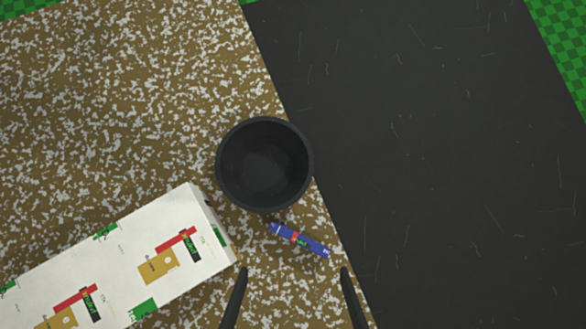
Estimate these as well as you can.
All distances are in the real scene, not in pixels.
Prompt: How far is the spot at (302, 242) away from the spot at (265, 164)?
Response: 8.6 cm

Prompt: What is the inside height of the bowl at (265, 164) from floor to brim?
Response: 3.4 cm

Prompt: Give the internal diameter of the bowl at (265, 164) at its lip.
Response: 8.2 cm

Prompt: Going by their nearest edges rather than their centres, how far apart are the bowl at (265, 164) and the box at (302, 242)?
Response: 1.0 cm

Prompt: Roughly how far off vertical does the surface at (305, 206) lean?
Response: 90 degrees

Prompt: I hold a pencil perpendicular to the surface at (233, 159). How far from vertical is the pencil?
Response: 63 degrees

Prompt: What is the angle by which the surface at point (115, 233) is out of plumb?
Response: 90 degrees

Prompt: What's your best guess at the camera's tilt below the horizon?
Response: 79 degrees

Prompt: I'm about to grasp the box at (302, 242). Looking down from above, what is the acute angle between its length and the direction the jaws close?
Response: 26 degrees

